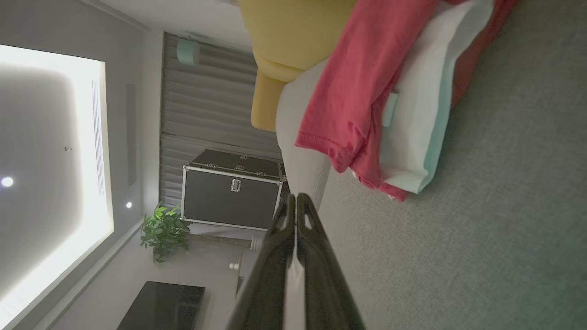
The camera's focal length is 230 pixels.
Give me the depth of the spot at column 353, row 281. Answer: 24.0 cm.
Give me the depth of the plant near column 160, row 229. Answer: 306.7 cm.
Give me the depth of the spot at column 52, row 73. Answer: 185.2 cm.
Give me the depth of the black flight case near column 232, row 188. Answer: 275.4 cm.
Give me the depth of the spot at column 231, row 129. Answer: 362.7 cm.
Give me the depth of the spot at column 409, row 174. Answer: 16.4 cm.
